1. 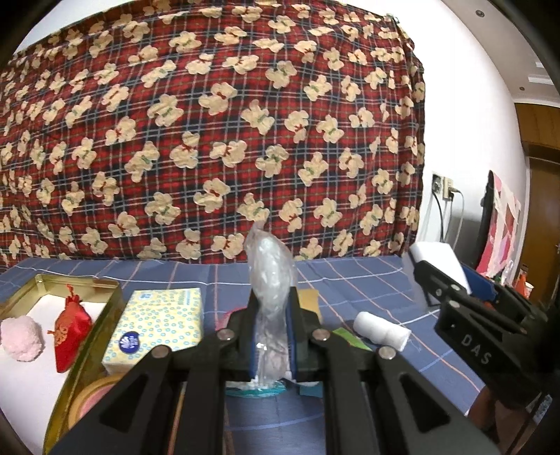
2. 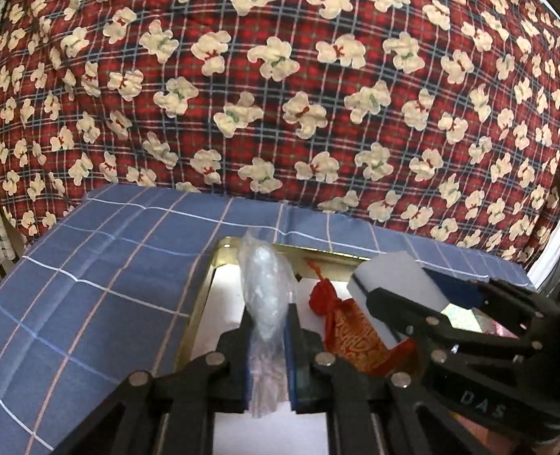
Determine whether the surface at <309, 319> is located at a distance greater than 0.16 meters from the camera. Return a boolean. true
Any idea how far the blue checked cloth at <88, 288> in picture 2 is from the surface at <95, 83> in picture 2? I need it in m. 0.366 meters
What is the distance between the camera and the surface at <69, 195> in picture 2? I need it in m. 0.441 meters
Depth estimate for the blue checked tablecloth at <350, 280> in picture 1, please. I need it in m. 0.435 meters
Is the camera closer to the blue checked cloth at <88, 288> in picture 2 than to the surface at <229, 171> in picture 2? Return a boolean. true
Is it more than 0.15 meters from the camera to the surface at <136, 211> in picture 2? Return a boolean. true
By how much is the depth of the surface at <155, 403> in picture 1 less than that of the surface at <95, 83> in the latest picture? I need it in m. 0.257 meters
